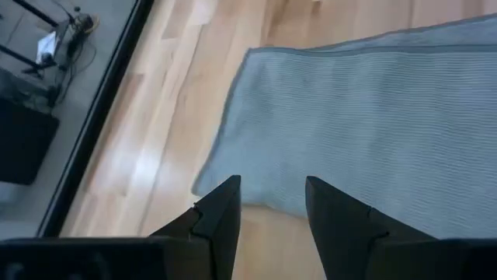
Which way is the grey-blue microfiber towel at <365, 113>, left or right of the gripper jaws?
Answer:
right
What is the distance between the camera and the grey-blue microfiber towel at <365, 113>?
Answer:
19.4 cm
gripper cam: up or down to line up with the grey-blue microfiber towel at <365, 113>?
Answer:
up
